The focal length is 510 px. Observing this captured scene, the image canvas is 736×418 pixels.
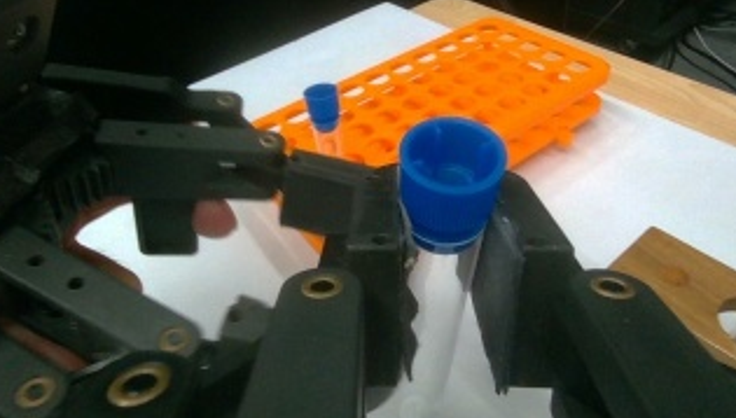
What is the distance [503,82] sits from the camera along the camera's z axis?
354 millimetres

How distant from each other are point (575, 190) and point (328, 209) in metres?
0.231

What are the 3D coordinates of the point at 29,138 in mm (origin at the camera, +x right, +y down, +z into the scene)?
(-80, -17, 121)

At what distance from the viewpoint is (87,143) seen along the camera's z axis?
5.14 inches

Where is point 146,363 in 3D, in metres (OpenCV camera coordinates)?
(-0.026, 0.018, 0.062)

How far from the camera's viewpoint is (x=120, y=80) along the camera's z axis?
0.497 feet

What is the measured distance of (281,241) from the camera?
0.330 m

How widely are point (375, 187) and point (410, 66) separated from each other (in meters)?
0.315

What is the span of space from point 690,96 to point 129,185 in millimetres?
447

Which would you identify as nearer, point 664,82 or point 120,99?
point 120,99

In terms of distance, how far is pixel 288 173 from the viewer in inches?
5.82

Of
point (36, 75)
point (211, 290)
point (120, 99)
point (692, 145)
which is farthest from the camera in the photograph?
point (692, 145)

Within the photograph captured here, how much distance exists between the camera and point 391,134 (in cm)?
31.5

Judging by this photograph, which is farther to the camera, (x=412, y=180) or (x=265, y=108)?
(x=265, y=108)

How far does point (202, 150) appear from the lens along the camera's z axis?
137 mm

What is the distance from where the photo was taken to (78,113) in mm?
131

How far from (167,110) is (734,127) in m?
0.416

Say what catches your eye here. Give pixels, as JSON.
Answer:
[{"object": "blue screw cap", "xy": [449, 192]}]
